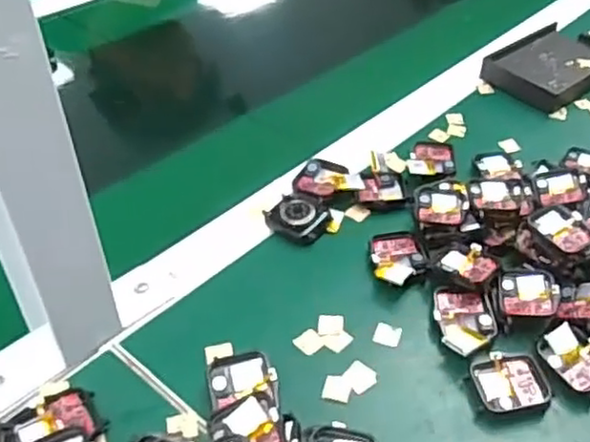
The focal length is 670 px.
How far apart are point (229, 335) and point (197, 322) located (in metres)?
0.03

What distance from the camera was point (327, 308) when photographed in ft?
1.48

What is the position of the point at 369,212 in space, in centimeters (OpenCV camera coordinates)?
(5.9, -0.7, 51.4)

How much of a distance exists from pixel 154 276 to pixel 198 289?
0.03 metres

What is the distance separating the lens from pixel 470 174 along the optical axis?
1.786 ft

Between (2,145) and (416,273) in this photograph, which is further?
(416,273)

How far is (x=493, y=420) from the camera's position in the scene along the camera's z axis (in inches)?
15.23

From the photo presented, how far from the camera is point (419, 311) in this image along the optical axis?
44.7 centimetres

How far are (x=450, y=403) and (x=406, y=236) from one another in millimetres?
132

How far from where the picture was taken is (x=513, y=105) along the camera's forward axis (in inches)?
25.12

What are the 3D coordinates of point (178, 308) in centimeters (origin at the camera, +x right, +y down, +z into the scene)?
(-7.5, 5.7, 45.9)

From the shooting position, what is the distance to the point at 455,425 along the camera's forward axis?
1.263 ft

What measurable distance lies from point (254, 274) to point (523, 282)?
18.5cm

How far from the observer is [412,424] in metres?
0.38

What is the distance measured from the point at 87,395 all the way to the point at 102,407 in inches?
0.42

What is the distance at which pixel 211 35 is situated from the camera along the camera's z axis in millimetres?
1322

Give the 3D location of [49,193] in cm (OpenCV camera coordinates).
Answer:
(-12.0, -1.4, 35.2)

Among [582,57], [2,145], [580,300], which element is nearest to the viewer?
[2,145]

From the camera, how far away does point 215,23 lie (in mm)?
1321

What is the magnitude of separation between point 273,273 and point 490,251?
153 millimetres

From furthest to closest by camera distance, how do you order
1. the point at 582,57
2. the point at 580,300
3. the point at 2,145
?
1. the point at 582,57
2. the point at 580,300
3. the point at 2,145

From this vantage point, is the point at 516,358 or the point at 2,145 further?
the point at 516,358
